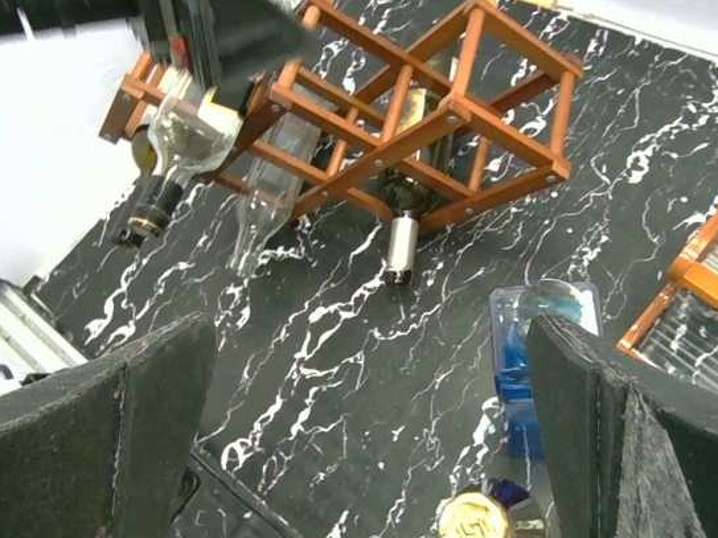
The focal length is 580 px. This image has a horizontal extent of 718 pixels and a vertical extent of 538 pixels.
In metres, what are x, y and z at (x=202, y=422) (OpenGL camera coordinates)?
(-0.166, -0.165, -0.632)

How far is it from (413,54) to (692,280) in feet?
1.077

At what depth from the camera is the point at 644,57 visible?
26.73 inches

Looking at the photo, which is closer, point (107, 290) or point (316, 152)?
point (316, 152)

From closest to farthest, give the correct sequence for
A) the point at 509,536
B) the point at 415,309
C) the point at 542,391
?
1. the point at 542,391
2. the point at 509,536
3. the point at 415,309

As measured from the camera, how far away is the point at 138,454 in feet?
0.353

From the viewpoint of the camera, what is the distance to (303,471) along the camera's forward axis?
1.906ft

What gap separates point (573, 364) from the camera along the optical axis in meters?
0.110

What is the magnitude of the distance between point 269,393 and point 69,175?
418 mm

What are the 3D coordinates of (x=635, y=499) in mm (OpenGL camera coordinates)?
(42, -35, -83)

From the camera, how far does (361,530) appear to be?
1.780 ft

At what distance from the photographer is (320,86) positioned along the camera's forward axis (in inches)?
24.75

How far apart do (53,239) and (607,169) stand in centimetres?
72.9

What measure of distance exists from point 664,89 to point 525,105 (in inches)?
6.46

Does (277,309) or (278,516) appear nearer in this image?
(278,516)

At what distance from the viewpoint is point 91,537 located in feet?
0.303

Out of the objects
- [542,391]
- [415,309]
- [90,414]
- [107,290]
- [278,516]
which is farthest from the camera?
[107,290]

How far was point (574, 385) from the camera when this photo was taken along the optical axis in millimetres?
109

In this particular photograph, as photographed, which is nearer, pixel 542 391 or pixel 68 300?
pixel 542 391

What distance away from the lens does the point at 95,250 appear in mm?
775

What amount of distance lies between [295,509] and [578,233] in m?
0.408

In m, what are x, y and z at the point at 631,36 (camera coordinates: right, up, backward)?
(0.348, 0.297, -0.698)

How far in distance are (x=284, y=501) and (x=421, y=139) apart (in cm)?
37.3
